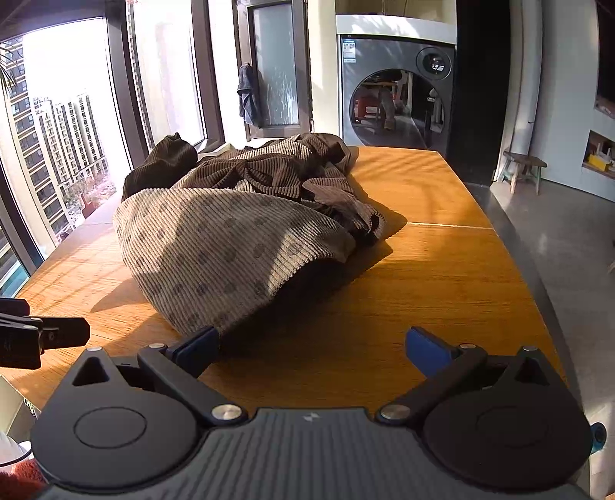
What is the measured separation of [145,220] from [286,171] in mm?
151

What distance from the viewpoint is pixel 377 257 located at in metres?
0.26

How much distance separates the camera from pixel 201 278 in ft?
0.62

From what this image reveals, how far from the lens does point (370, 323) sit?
201 mm

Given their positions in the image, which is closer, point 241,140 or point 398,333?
point 398,333

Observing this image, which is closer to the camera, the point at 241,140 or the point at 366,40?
the point at 366,40

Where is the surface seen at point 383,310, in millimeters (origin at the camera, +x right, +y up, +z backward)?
(54, -37, -209)

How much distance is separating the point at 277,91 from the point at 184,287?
65.43 inches

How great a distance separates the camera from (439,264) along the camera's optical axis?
24.8 cm

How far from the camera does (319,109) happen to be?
149.6 centimetres

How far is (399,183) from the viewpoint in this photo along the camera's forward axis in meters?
0.39

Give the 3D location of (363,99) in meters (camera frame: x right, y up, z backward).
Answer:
(0.274, 0.861, -1.344)

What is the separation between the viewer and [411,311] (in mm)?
207

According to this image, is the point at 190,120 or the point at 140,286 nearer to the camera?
the point at 140,286

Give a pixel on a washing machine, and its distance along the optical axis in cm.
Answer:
(398,90), 126.8 cm

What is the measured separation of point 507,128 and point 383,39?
940 mm

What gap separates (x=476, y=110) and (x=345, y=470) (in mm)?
1709

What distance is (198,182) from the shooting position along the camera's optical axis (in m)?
0.27
